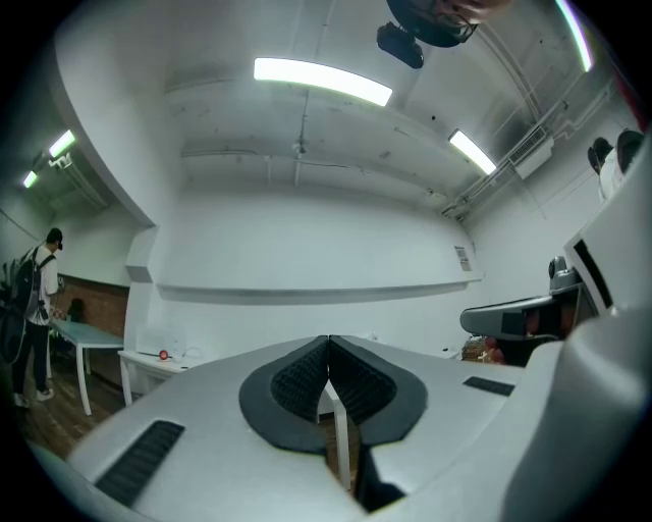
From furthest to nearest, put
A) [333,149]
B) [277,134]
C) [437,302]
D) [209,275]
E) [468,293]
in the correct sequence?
[468,293] → [437,302] → [333,149] → [277,134] → [209,275]

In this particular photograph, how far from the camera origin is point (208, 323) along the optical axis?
1323mm

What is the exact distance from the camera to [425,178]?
2.366m

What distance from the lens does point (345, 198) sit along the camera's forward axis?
7.483 ft

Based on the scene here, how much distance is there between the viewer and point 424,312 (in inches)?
79.95

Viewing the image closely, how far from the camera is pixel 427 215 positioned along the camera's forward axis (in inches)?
107.75

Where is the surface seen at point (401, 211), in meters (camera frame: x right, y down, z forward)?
(1.330, -0.867, 2.540)

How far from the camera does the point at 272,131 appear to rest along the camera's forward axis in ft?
5.084

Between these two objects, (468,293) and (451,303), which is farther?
(468,293)

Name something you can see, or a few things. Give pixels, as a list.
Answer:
- person (43, 306)

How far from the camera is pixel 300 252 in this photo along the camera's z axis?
174.2 centimetres

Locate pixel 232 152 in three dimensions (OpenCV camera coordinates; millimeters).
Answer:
(-1210, -1372, 1543)

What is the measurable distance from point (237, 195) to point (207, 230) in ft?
2.103

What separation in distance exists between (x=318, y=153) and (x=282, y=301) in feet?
6.476

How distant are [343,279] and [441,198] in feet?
8.845

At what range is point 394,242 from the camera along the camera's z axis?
86.24 inches

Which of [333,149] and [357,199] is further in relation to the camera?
[357,199]

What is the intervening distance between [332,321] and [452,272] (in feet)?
7.693
